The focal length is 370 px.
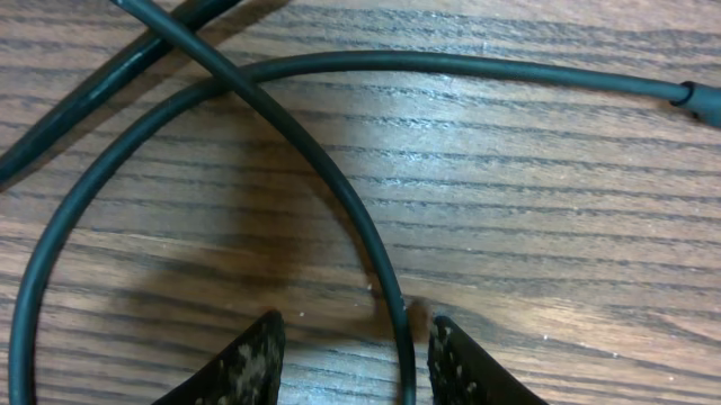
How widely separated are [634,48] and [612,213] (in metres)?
0.045

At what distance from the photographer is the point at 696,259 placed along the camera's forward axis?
0.109 meters

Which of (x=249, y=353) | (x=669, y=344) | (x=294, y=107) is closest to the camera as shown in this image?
(x=249, y=353)

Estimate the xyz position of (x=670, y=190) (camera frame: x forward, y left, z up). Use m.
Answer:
(0.105, -0.090, 0.004)

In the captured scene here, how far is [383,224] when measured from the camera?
9.7 cm

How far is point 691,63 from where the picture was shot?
101mm

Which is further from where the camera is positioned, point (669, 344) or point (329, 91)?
point (669, 344)

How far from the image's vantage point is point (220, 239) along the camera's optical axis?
0.304ft

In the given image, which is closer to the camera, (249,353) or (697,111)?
(249,353)

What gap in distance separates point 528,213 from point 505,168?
15mm

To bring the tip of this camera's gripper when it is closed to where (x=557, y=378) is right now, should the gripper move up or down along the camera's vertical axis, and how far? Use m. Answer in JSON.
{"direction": "down", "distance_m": 0.019}

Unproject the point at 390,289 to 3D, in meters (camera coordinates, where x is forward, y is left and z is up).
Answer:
(0.097, -0.008, -0.023)

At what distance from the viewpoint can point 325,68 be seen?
0.090 m

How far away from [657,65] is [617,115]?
0.057 feet

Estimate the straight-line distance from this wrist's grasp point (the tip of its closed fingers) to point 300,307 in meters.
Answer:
0.017

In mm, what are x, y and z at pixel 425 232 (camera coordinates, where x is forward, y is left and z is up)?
(98, -17, -8)

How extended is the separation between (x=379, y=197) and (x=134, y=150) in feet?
0.199

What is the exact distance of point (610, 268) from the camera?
10.6 centimetres

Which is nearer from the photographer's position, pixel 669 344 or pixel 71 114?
pixel 71 114

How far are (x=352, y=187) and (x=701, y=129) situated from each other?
0.335ft

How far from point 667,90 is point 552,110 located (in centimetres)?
3.1

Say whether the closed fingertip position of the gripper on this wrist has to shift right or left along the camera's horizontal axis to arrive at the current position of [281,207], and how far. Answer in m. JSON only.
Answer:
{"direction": "left", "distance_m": 0.020}

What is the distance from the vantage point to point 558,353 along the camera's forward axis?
10.8 cm

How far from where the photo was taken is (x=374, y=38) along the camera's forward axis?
3.58 inches

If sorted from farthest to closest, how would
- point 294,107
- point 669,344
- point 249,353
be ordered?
point 669,344, point 294,107, point 249,353

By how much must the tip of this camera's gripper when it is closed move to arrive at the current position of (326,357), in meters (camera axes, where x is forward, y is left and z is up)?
(0.004, 0.009, -0.008)

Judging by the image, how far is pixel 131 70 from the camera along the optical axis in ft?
0.276
